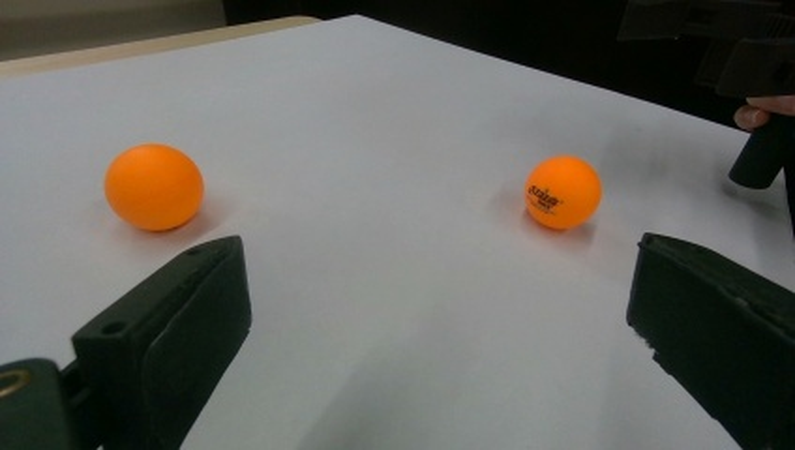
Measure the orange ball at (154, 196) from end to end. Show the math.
True span: about 3.8 cm
Edge pixels: (154, 145), (154, 229)
Span in pixels = 229 - 145 = 84 px
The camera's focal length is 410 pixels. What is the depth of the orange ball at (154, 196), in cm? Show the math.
Depth = focal length * true span / span in pixels = 410 * 3.8 / 84 = 18.5 cm
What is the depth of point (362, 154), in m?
0.272
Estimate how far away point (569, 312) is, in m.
0.187
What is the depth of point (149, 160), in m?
0.176
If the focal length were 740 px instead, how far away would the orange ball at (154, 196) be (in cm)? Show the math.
Depth = focal length * true span / span in pixels = 740 * 3.8 / 84 = 33.5 cm
